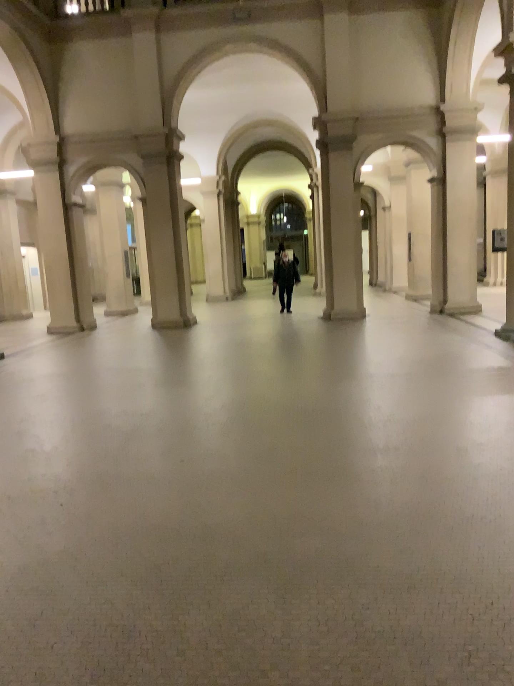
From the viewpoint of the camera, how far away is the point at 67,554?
3207 millimetres

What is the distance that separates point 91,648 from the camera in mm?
2389

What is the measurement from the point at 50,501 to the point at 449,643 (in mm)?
2747

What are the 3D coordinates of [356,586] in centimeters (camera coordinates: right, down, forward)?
(48, 121, 275)

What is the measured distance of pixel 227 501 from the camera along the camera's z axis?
377 cm

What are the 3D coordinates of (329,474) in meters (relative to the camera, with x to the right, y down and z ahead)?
(0.53, 1.01, 4.14)

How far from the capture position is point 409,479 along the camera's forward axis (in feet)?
12.9

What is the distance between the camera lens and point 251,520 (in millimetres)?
3482

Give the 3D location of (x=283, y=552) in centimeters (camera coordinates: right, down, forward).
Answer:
(15, 117, 309)

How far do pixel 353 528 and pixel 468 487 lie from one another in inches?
37.0

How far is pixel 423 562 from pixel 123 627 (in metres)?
1.50

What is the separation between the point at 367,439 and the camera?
15.7ft

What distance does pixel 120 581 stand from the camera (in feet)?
9.54

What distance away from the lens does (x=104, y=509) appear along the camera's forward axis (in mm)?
3758

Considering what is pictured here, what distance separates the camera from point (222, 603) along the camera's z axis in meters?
2.68
